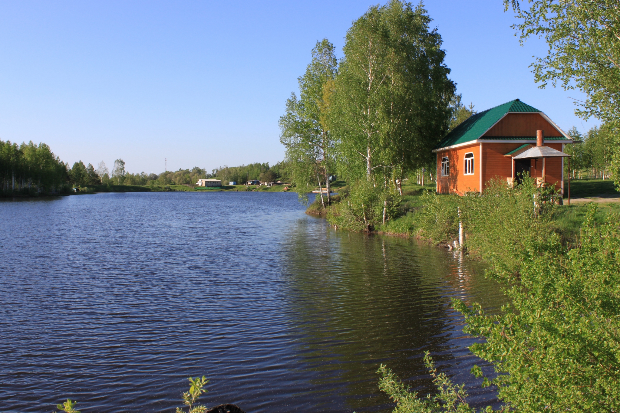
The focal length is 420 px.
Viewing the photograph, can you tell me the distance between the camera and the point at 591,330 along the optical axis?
3.66m

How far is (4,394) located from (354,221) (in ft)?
73.7

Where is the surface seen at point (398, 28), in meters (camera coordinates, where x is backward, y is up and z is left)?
(-30.23, 12.85, -6.41)

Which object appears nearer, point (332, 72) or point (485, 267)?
point (485, 267)

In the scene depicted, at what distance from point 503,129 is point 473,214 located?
446 inches

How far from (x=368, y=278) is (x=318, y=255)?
4989 millimetres

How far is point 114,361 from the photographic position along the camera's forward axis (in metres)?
7.88

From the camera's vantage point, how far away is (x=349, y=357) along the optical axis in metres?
7.87

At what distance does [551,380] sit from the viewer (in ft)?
11.7

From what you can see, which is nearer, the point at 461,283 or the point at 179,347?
the point at 179,347

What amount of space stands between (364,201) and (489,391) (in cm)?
2052

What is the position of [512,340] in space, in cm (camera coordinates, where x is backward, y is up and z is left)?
(-383, -123, -186)

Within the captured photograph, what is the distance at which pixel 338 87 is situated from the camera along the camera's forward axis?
29500 mm

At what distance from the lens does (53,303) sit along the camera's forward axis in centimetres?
1159

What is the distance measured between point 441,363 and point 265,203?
213ft

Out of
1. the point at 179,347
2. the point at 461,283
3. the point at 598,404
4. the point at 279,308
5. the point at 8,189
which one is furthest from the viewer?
the point at 8,189

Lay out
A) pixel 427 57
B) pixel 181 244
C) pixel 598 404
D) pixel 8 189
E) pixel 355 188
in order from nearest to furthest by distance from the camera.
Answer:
pixel 598 404 → pixel 181 244 → pixel 355 188 → pixel 427 57 → pixel 8 189

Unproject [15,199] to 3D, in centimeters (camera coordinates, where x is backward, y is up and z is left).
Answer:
(-7400, 129, 5212)

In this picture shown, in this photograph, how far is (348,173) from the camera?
31.3 m

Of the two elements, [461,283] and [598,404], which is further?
[461,283]

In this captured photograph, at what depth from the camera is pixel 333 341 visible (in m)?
8.73

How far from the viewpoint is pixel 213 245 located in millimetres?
22344

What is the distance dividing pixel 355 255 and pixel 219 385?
1243cm
